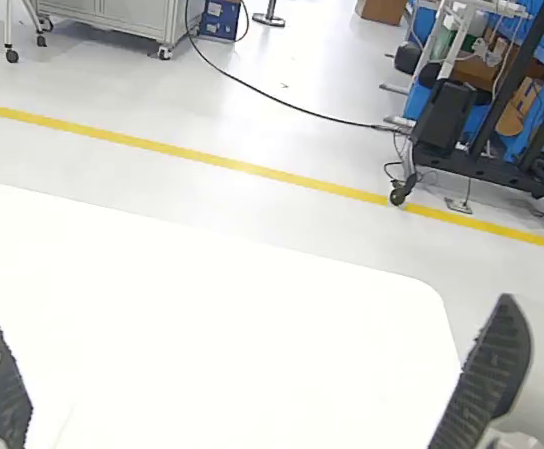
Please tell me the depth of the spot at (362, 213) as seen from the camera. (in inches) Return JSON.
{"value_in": 84.8}
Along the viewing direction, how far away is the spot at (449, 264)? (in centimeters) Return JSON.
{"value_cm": 197.1}
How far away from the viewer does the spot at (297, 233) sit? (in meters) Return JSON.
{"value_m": 1.916}
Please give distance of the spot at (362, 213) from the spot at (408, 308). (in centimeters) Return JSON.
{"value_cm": 169.4}
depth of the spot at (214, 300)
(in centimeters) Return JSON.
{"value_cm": 42.4}
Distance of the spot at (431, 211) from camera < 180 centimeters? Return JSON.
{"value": false}
